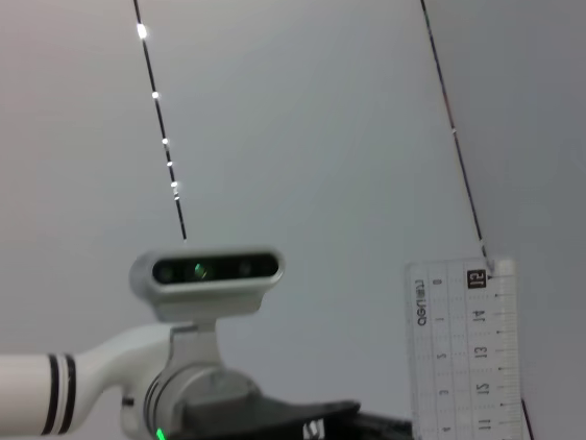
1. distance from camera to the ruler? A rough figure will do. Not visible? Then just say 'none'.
The depth is 86cm.
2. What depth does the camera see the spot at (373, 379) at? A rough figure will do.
It's about 85cm away.
